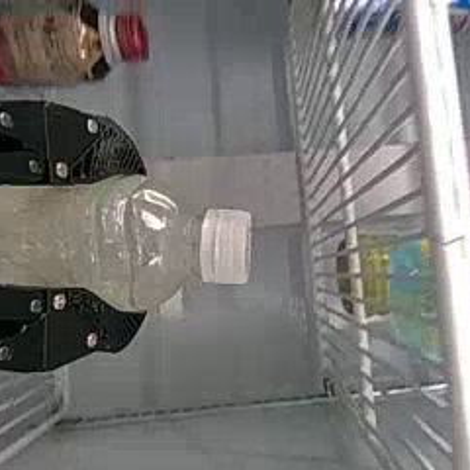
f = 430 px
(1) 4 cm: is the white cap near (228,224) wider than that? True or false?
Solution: false
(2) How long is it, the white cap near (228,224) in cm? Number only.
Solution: 2.7
